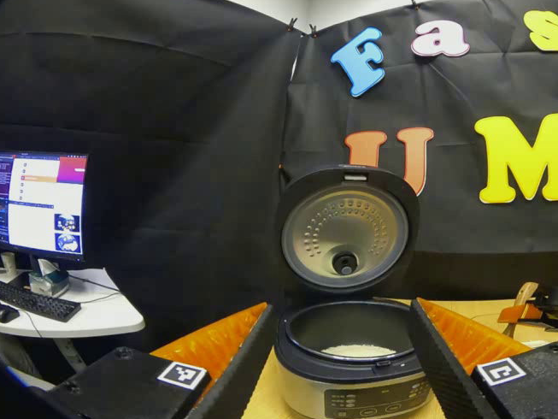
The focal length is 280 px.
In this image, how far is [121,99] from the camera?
2.346ft

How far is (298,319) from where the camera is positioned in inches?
13.72

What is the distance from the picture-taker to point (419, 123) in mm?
737

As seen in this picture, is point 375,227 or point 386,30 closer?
point 375,227

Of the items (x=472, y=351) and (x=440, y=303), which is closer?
(x=472, y=351)

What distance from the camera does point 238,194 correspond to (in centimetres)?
98.7

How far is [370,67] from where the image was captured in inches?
33.67

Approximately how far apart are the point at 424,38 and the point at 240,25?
740 mm

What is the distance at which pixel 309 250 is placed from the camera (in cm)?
40.0

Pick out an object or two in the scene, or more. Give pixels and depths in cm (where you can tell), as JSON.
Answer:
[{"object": "lid", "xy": [347, 227], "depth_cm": 38.5}, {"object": "monitor", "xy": [29, 204]}, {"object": "rice cooker", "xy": [351, 368], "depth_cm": 22.3}]

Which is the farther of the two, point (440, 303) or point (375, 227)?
point (440, 303)

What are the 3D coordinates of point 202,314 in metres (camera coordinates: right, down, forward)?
(-0.298, 0.431, 0.911)

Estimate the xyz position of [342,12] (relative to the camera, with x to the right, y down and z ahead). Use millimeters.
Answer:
(299, -1373, 1227)

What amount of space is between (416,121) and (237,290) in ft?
2.994

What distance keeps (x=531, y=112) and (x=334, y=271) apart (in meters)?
0.720

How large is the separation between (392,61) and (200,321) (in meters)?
1.293

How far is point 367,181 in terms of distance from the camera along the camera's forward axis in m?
0.339

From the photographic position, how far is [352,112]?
0.919 m
